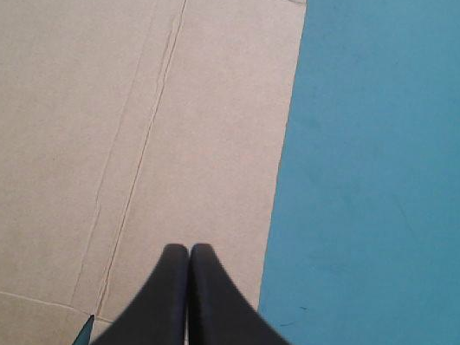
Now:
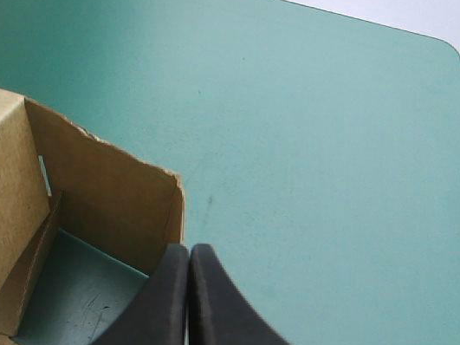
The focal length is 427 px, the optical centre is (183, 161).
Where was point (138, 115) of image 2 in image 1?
out of view
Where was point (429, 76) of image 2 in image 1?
out of view
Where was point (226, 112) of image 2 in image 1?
out of view
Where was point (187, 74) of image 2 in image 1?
out of view
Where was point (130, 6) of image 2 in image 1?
out of view
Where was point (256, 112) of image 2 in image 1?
out of view
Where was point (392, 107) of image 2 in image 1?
out of view
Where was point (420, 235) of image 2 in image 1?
out of view
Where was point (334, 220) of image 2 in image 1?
[396, 49]
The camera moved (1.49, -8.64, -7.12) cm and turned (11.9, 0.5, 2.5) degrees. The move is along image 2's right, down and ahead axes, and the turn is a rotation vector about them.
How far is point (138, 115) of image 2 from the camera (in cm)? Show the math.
Match in image 1: out of view, so can't triangulate
Estimated depth ~ 48.5 cm
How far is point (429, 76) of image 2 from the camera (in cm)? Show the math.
Match in image 1: out of view, so can't triangulate
Estimated depth ~ 58.3 cm
